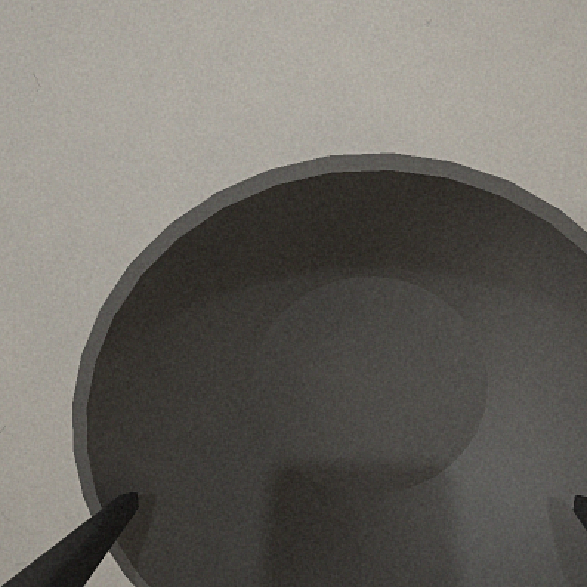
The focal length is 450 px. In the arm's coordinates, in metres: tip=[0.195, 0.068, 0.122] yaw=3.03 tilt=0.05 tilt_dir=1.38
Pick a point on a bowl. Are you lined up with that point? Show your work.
Bowl: pixel (371, 411)
Where the gripper would land: (357, 429)
Error right in the picture ≈ 0.004 m
Error up in the picture ≈ 0.006 m
Picture right, in the arm's axes = (cos(yaw), sin(yaw)) = (cos(3.03), sin(3.03)) = (-0.994, 0.111)
Picture up, in the arm's axes = (-sin(yaw), cos(yaw)) = (-0.111, -0.994)
Move = error right × picture right + error up × picture up = 0.004 × (-0.994, 0.111) + 0.006 × (-0.111, -0.994) = (-0.005, -0.006) m
Goal = tip + move = (0.195, 0.068) + (-0.005, -0.006) = (0.190, 0.062) m
Distance to move = √((-0.005)² + (-0.006)²) = 0.008 m
Lined up (within 0.02 m)? 0.008 < 0.02, so yes
